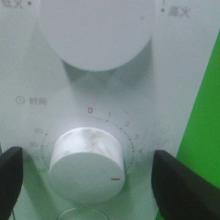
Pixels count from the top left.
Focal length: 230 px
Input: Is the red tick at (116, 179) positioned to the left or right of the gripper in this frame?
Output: right
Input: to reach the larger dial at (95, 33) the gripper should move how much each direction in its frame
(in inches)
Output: right by 0.0 / up by 2.6 / back by 0.8
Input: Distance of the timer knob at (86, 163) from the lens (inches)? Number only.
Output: 4.2
